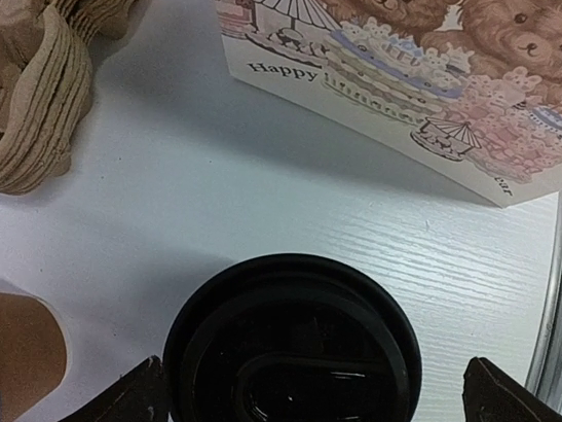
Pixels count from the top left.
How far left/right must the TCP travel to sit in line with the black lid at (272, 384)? 0.015 meters to the left
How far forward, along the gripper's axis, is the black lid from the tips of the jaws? 0.009 meters
